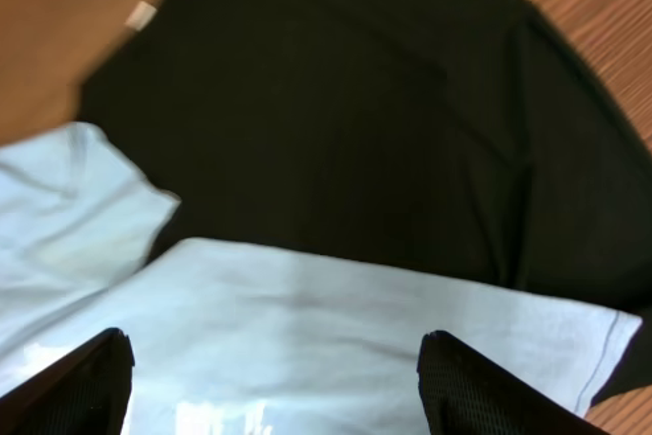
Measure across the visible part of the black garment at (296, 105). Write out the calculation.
True size ~ 45.4 cm
Endpoints: (87, 80), (644, 147)
Size in the image = sqrt((644 - 87)**2 + (147 - 80)**2) = 561 px
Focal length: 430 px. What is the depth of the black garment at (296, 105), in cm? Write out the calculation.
Distance = focal length * true size / size in the image = 430 * 45.4 / 561 = 34.8 cm
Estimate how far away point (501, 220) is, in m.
0.35
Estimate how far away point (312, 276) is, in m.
0.36
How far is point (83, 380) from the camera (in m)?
0.07
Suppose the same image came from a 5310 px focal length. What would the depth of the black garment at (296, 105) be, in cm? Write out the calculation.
Distance = focal length * true size / size in the image = 5310 * 45.4 / 561 = 429.7 cm
